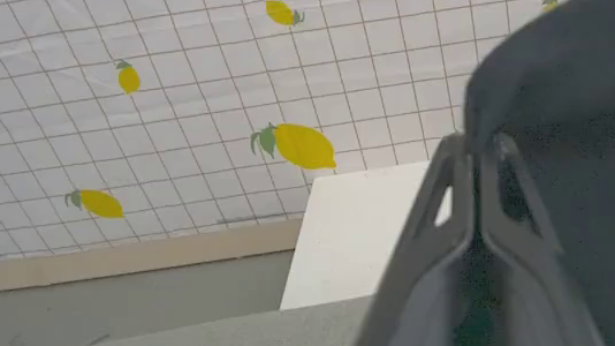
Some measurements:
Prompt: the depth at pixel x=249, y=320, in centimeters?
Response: Roughly 42.6 cm.

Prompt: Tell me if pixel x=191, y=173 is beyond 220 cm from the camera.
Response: No.

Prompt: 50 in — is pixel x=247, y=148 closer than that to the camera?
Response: Yes.

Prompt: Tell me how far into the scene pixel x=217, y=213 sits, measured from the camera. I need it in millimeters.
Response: Roughly 992 mm.

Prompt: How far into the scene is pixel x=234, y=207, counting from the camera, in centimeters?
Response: Roughly 97.9 cm.

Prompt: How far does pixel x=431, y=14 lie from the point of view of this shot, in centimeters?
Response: Roughly 73.7 cm.

